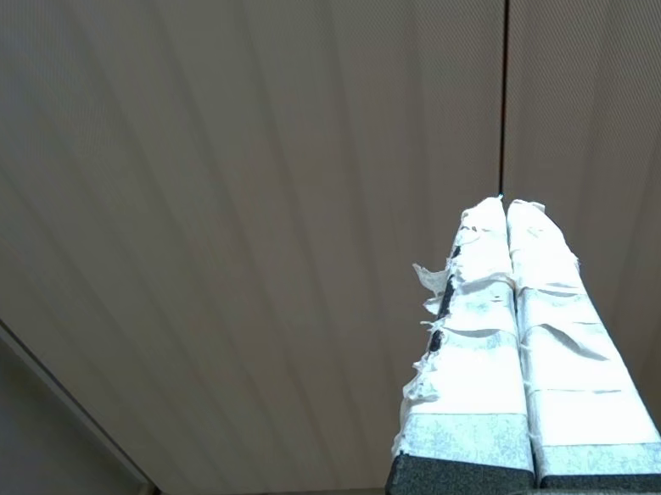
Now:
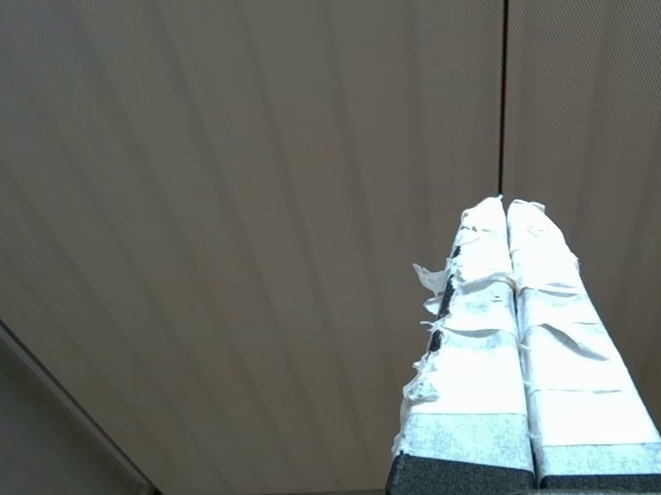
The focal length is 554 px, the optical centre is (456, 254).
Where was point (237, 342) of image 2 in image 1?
[237, 342]
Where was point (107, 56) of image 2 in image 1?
[105, 54]
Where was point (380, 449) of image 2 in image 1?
[380, 448]
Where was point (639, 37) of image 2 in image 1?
[641, 36]
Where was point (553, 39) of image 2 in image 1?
[555, 37]
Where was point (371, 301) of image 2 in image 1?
[371, 300]
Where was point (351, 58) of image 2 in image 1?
[351, 56]
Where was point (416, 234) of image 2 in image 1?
[416, 233]
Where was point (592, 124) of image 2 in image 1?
[594, 123]
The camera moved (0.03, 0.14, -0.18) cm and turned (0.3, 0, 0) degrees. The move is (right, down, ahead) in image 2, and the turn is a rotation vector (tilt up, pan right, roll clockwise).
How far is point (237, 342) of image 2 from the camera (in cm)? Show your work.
Same point in image 1: (237, 342)
Lens distortion: small
Without the rotation = (237, 342) rotated by (-0.3, 0, 0) degrees = (237, 345)
Shift in y = 345 − 342 = 3 px, too small to triangulate
Depth by eye ≈ 49.6 cm
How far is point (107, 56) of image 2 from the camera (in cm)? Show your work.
Same point in image 1: (105, 54)
Lens distortion: small
Without the rotation = (105, 54) rotated by (-0.3, 0, 0) degrees = (106, 57)
Shift in x = 106 − 107 = -1 px, too small to triangulate
Depth by eye ≈ 31.3 cm
